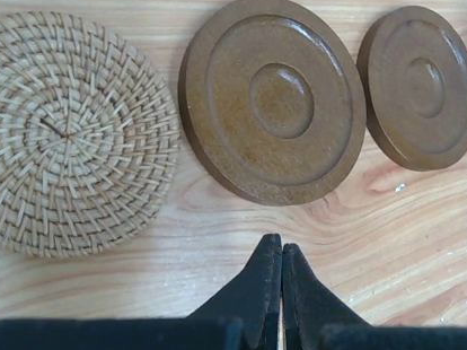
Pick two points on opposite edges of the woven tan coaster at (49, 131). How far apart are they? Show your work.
Physical span ~ 9.8 cm
Edge pixels: (11, 249), (81, 19)
Apparent span = sqrt((81 - 11)**2 + (249 - 19)**2) = 240 px
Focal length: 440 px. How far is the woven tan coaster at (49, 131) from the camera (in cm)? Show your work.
Depth = focal length * physical span / apparent span = 440 * 9.8 / 240 = 18.0 cm
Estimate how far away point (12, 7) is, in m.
0.176
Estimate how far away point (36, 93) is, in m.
0.174
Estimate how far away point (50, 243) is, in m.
0.176
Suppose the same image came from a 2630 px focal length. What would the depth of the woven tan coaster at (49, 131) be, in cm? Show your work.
Depth = focal length * physical span / apparent span = 2630 * 9.8 / 240 = 107.4 cm
